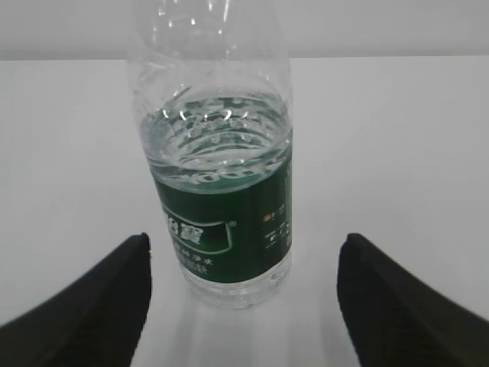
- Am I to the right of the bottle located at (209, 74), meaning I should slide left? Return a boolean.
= True
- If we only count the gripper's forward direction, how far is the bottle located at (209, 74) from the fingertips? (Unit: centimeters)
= 30.0
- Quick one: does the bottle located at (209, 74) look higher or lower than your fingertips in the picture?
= Higher
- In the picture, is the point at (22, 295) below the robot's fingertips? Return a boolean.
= True
